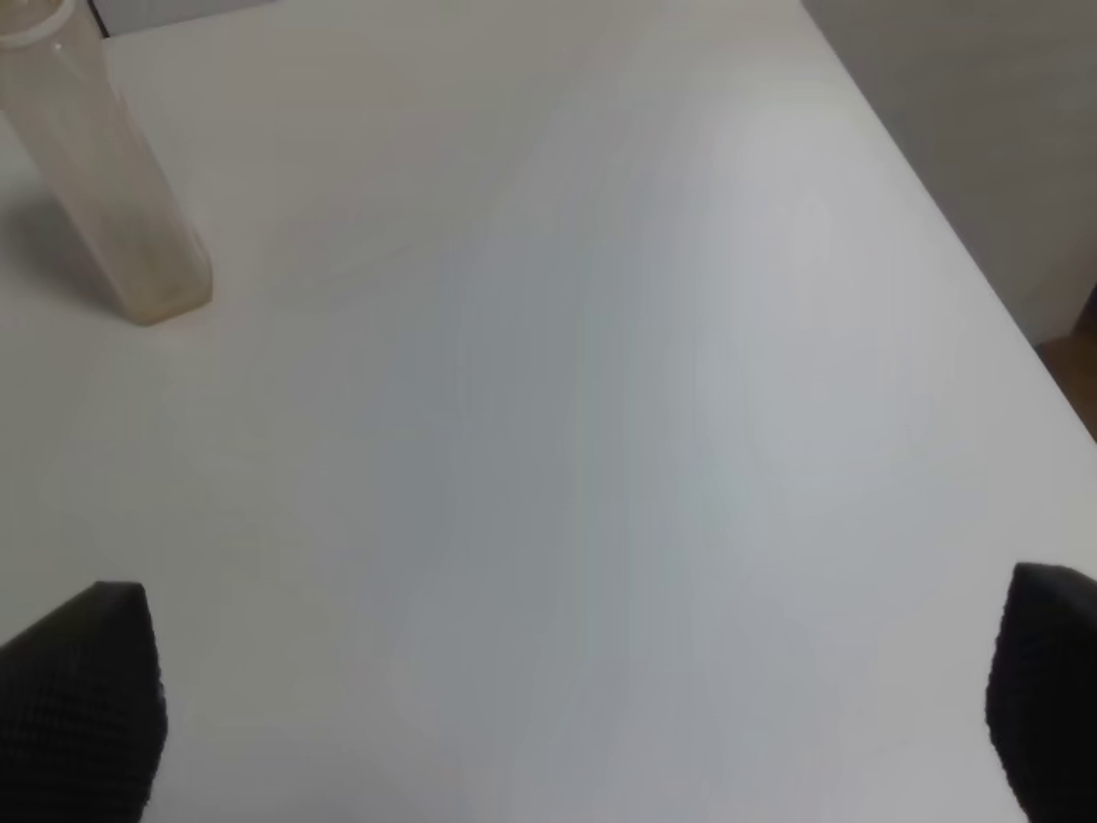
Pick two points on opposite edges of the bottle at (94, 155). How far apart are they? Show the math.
True span: about 4.2 cm
Edges: (45, 179), (141, 133)
Span in pixels = sqrt((141 - 45)^2 + (179 - 133)^2) = 106 px
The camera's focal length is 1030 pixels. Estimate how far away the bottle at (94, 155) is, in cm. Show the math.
Distance from the camera = focal length * true span / span in pixels = 1030 * 4.2 / 106 = 40.8 cm
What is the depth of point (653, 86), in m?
0.564
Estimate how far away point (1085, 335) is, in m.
1.319
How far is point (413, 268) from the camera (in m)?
0.490
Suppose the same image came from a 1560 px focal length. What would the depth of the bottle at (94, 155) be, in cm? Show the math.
Distance from the camera = focal length * true span / span in pixels = 1560 * 4.2 / 106 = 61.8 cm
